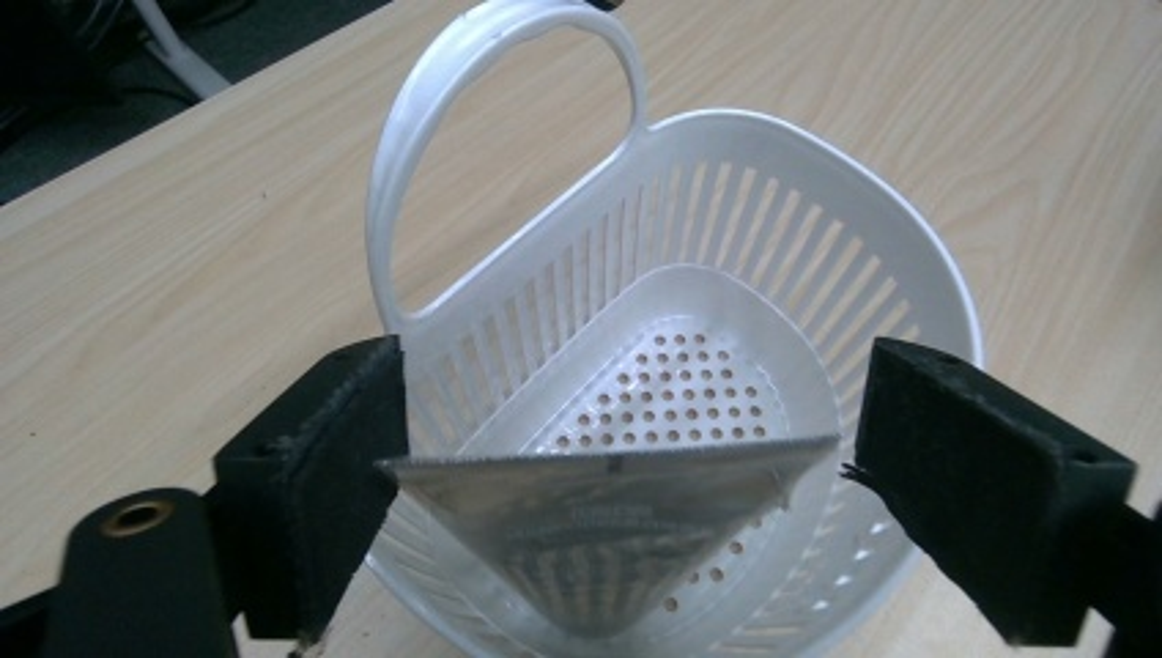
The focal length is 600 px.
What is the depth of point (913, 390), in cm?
8.5
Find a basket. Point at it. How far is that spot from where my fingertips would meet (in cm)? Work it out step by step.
Where the fingertips would meet: at (631, 368), depth ≈ 11.4 cm
Basket: at (664, 324), depth ≈ 25.4 cm
Ahead = object depth − fingertip depth = 25.4 − 11.4 = 14.0 cm
Right of the fingertips ≈ 2.6 cm
Down from the fingertips ≈ -0.9 cm
Total distance = √(ahead² + right² + down²) = √(14.0² + 2.6² + (-0.9)²) = 14.3 cm
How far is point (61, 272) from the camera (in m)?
0.271
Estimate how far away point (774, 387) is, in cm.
23.9
